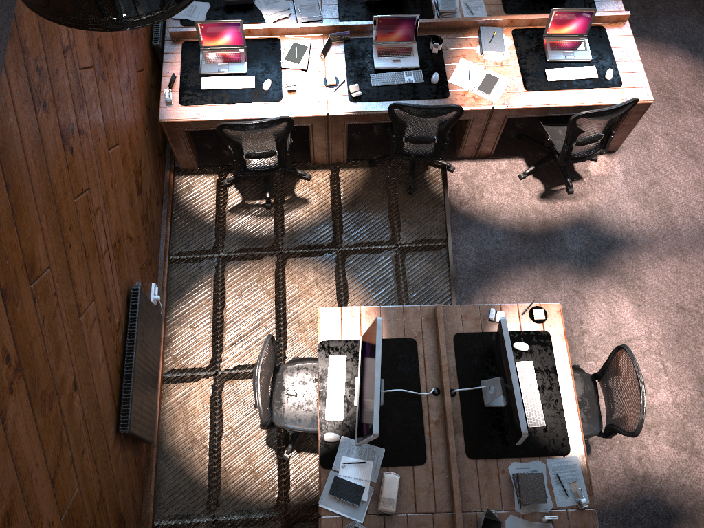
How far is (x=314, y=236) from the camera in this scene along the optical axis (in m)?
5.36

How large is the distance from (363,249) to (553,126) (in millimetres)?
1974

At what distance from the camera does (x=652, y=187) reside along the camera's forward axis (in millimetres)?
5631

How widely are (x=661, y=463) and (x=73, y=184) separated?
15.0ft

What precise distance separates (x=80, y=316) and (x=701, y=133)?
5.71 metres

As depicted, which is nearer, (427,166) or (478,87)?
(478,87)

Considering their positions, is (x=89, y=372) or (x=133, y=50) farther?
(x=133, y=50)

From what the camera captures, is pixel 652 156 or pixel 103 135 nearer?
pixel 103 135

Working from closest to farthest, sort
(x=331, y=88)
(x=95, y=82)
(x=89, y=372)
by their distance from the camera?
(x=89, y=372)
(x=95, y=82)
(x=331, y=88)

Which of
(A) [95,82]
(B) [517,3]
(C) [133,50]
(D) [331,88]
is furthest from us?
(B) [517,3]

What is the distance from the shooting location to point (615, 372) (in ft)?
13.4

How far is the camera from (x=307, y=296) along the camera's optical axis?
5139 mm

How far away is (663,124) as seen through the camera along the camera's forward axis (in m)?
5.93

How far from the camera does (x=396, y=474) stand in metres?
3.84

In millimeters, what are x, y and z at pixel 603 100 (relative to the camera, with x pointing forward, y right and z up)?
(5107, 2105, 1368)

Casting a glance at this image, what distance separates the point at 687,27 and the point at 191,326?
589 cm

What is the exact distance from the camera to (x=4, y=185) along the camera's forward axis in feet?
8.78

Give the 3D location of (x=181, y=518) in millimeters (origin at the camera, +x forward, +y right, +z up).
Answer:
(4437, -1243, -1849)

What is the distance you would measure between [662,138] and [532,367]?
10.2 ft

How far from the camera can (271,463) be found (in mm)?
4602

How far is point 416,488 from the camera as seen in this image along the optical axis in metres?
3.85

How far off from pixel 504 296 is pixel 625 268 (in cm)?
112

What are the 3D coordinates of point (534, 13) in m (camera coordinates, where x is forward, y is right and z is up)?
(5.48, 1.64, 2.25)
